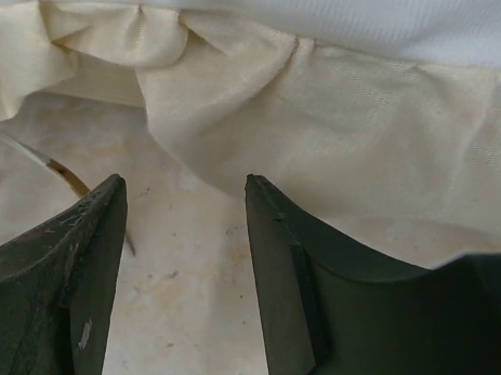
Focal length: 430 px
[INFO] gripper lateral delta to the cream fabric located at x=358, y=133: Right 5 cm.
